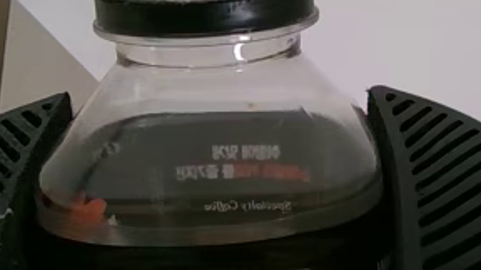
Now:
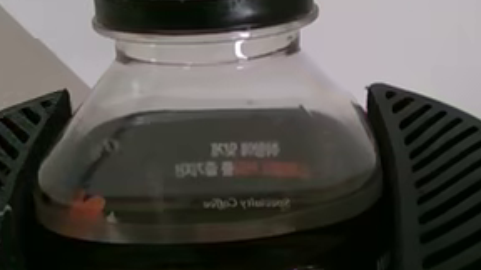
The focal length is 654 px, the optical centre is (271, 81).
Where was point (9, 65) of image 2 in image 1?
[47, 83]
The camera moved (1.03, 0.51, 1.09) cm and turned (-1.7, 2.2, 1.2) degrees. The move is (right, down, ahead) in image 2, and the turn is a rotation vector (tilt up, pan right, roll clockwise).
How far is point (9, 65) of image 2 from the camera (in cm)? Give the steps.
Same point in image 1: (47, 83)
Lens distortion: small
Without the rotation = (47, 83) rotated by (1.7, -2.2, -1.2) degrees = (18, 69)
Shift in x = 18 - 9 = 9 px, too small to triangulate
Estimated depth ≈ 90.6 cm
